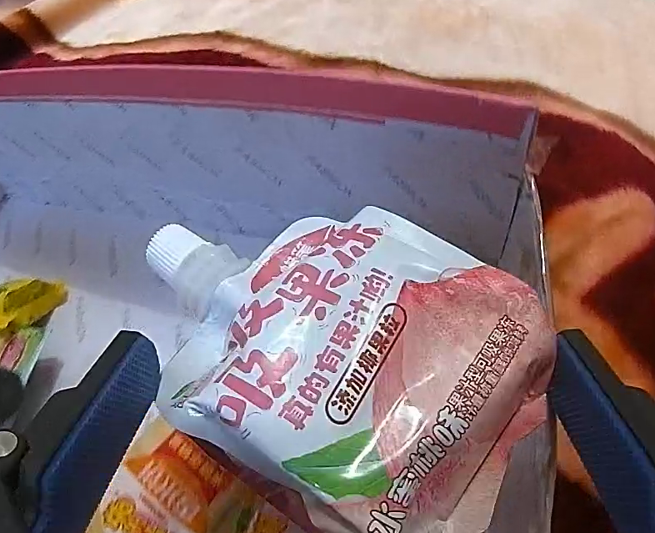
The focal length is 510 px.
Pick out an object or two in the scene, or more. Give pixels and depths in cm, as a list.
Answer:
- jelly pouch (353, 384): 9.5 cm

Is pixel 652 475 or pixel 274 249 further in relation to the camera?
pixel 274 249

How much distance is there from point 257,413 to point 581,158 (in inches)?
8.28

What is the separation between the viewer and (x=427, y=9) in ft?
1.099

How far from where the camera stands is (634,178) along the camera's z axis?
0.215 meters

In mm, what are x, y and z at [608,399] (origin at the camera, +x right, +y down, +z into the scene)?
(51, 26, 83)

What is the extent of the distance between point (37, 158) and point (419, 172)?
18.4cm

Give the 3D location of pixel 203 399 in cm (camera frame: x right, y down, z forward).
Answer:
(-2.5, 2.7, 10.0)

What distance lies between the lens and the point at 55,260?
22.9 centimetres

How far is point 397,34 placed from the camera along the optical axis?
1.040ft

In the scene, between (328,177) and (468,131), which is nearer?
(468,131)

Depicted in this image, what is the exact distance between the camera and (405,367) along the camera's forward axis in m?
0.097

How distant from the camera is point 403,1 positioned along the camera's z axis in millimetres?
345

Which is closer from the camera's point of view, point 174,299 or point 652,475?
point 652,475

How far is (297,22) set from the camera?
1.093 ft

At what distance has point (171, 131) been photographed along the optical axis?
17.8cm

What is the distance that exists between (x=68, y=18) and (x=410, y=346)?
0.446 meters

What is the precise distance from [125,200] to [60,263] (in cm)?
4.6
